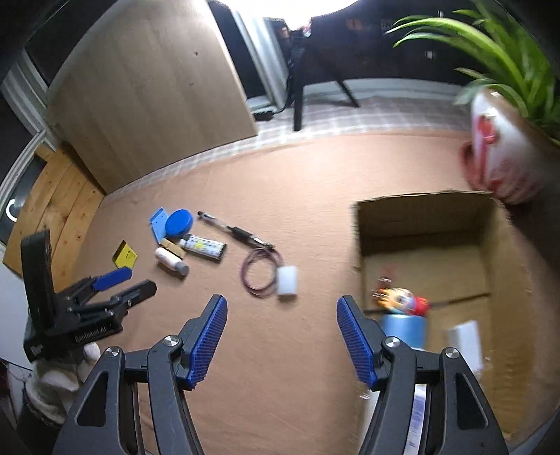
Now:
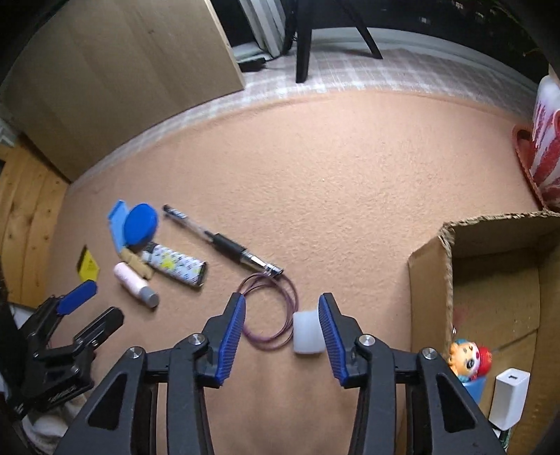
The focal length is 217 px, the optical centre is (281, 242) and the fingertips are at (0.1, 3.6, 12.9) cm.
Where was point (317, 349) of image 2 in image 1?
[292, 291]
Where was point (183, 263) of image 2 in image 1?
[210, 244]
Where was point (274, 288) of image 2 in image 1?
[268, 257]
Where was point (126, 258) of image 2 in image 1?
[166, 244]
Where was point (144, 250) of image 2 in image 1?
[182, 238]
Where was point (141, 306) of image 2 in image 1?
[173, 277]
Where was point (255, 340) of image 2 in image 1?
[252, 291]
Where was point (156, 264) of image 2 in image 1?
[190, 247]
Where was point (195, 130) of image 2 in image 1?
[221, 163]
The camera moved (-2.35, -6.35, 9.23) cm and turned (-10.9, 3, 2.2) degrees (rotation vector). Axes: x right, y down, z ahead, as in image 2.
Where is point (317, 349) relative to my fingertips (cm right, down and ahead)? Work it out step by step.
Match in image 1: (292, 291)
Lens distortion: too large to triangulate
Estimated depth ≈ 13.1 cm
Right of the camera ≈ 2.5 cm
Down from the camera ≈ 7.2 cm
Offset = (right, down, depth) - fingertips = (2.5, 7.2, 13.1) - (0.1, 3.6, 12.9) = (2.4, 3.6, 0.2) cm
Between the fingers? no
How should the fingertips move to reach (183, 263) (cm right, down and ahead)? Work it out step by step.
Match in image 1: (210, 244)
Lens distortion: small
With the camera's turn undone = (210, 244) rotated by (10.9, -3, -2.2) degrees = (195, 205)
Disparity in y = 205 - 263 = -58 px
Pixels from centre = 205 - 242 = -37 px
Depth = (focal length * move down - pixels from centre * move ahead) / disparity = (217 * (-6.35) - (-37) * 9.23) / (-58) = (-1377.95 - (-341.51)) / (-58) = -1036.44 / (-58) = 17.9 cm
Right of the camera ≈ -8.8 cm
Down from the camera ≈ 1.9 cm
Offset = (right, down, depth) - fingertips = (-8.8, 1.9, 17.9) - (0.1, 3.6, 12.9) = (-8.9, -1.7, 5.0) cm
Between the fingers? no
